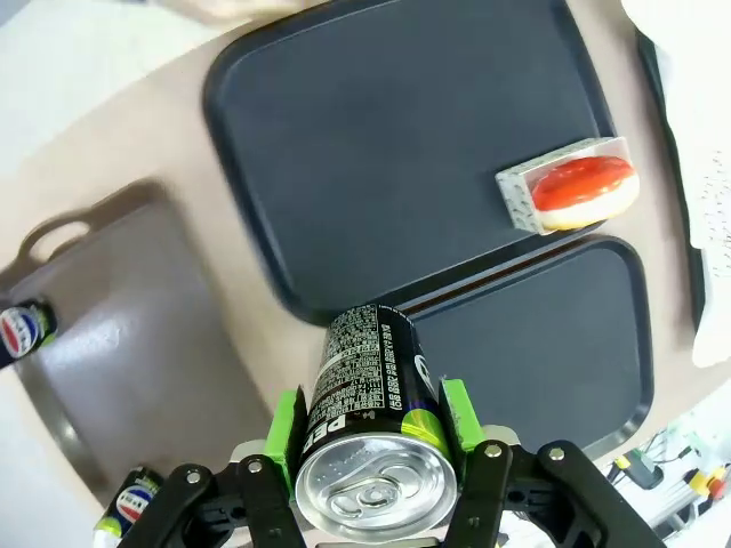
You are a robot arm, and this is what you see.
viewer distance to pixel 514,354 = 38.5 cm
pixel 289,309 to pixel 424,204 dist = 14.7 cm
depth to pixel 123,457 = 38.9 cm
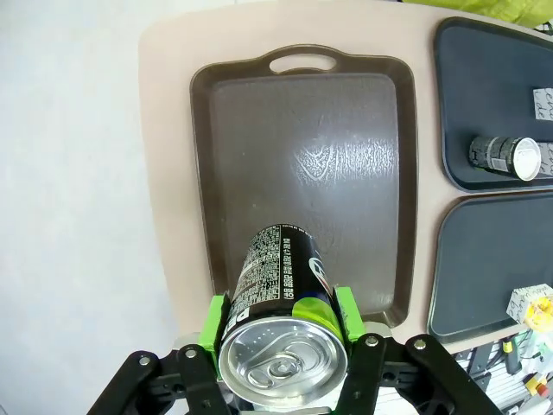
viewer distance to the Pepsi can at 278,260 = 14.7 cm
the brown tray at 302,130 to pixel 399,83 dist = 14.6 cm
depth to the brown tray at 302,130 = 38.8 cm
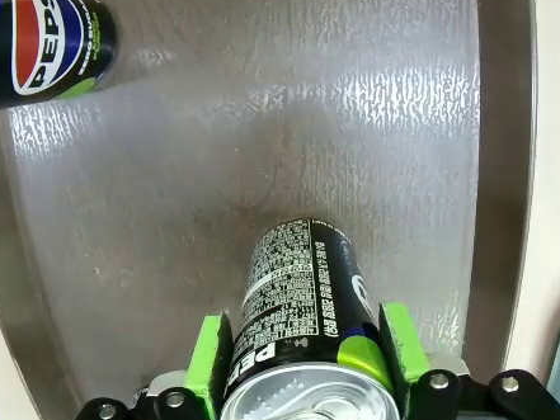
viewer distance to pixel 226,104 = 20.7 cm
pixel 288,288 to the upright black Pepsi can at 302,371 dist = 4.0 cm
depth to pixel 288,288 = 14.3 cm
